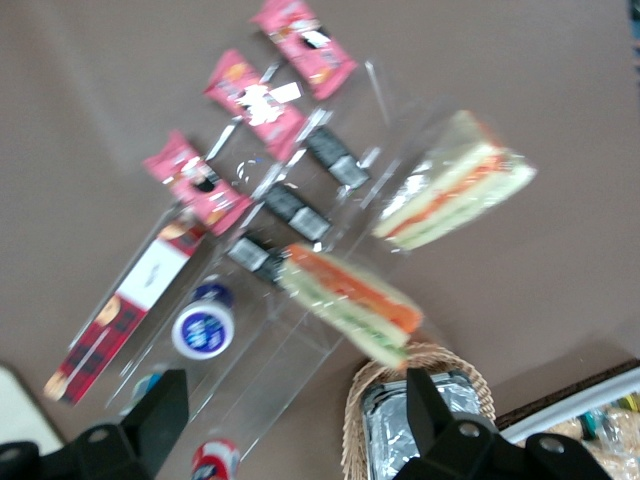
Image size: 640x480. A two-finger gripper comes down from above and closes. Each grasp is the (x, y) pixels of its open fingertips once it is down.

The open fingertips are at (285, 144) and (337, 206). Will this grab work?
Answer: No

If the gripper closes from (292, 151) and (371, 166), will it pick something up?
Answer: Yes

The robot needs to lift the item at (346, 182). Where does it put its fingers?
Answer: [[316, 175], [348, 142]]

